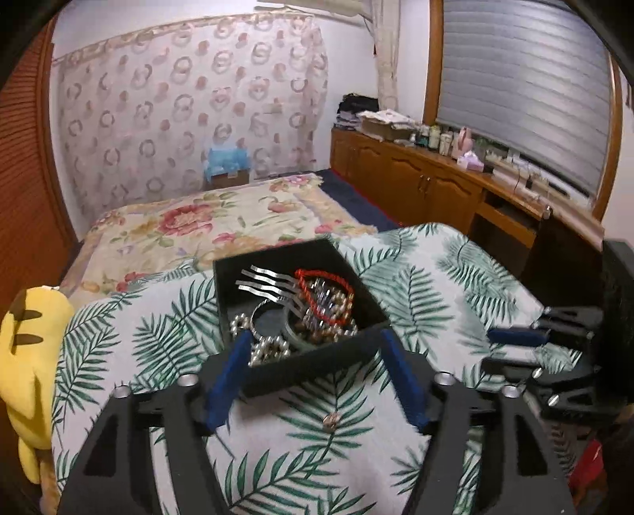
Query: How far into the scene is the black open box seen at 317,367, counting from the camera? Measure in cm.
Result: 18.3
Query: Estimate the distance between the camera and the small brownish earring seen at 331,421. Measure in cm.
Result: 16.6
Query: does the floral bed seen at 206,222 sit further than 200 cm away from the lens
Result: No.
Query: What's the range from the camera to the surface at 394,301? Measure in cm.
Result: 27.6
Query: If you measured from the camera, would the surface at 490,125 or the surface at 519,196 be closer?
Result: surface at 519,196
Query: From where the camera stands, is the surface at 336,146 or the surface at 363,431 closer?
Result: surface at 363,431
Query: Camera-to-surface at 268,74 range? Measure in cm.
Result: 145.7
